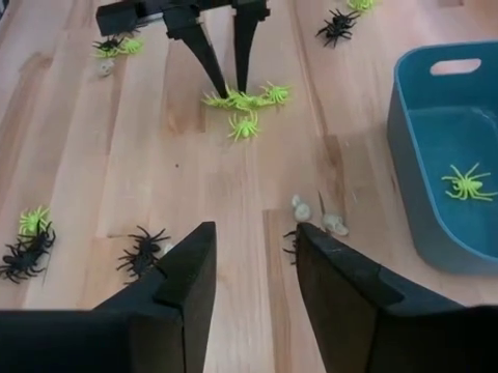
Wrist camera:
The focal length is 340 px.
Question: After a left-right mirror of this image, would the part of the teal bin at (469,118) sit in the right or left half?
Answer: left

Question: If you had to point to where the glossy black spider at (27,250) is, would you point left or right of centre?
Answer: left

